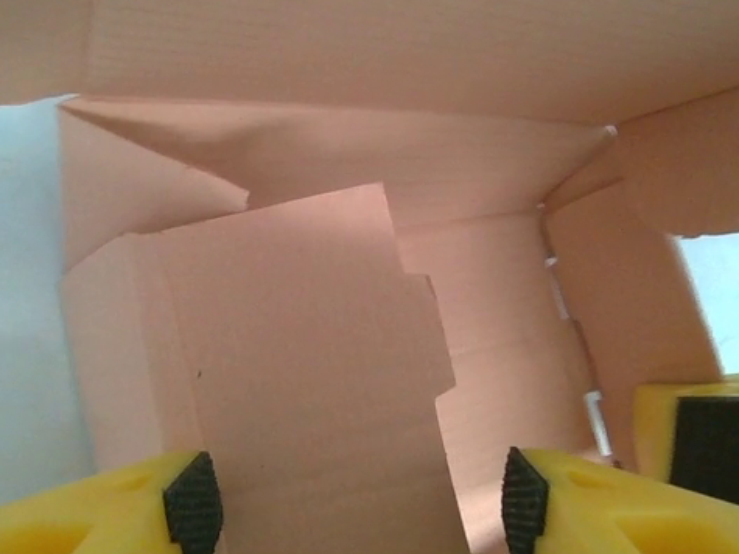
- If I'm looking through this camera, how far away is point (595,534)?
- 6.6 centimeters, roughly.
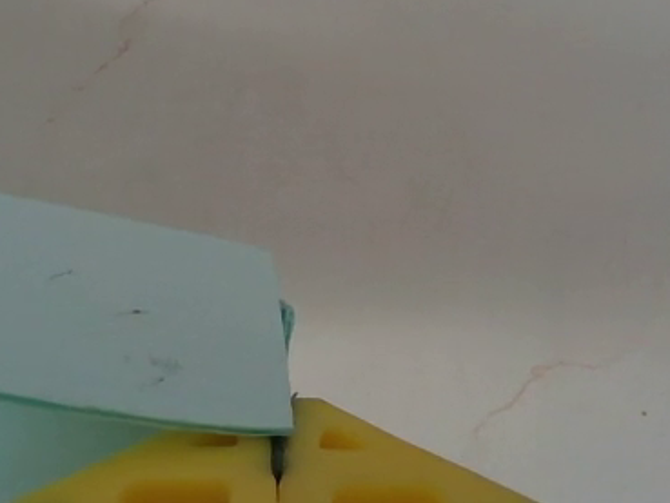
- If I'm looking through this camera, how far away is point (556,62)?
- 25.1 centimeters, roughly.
